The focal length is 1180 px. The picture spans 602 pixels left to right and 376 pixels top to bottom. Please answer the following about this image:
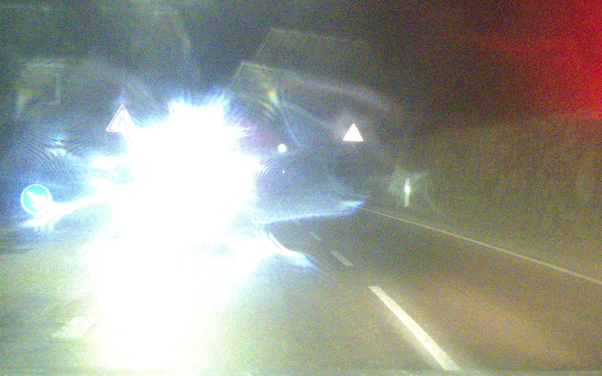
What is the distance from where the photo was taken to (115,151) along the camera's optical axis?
3173 cm

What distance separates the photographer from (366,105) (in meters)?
50.3

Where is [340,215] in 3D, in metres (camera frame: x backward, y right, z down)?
(-50.43, 1.69, 1.17)

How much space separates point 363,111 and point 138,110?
19.9 m

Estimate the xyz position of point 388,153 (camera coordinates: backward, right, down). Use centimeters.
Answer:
(-5029, 373, -145)

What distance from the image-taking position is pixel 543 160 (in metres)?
24.7

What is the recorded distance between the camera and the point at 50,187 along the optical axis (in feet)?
78.4

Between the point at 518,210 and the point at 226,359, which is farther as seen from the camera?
the point at 518,210

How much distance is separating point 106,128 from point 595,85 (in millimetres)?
14117

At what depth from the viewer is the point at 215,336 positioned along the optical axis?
34.7ft

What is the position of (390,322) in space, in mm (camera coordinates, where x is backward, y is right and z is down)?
(-11640, 881, 1322)

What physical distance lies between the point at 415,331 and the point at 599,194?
10.6 meters

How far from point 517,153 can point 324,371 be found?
19.0m

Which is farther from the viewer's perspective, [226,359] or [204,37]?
[204,37]

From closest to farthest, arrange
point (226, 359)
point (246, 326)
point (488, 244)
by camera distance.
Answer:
point (226, 359) → point (246, 326) → point (488, 244)

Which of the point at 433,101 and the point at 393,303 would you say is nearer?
the point at 393,303

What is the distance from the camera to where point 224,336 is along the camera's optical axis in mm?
10726

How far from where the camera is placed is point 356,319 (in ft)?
38.8

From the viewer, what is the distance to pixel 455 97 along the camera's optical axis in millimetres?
50534

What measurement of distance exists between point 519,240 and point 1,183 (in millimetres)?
10292

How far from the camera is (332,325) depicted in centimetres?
1159

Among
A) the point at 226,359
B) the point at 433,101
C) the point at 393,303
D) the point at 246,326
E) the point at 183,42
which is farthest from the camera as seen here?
the point at 433,101

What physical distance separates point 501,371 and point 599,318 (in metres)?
3.71
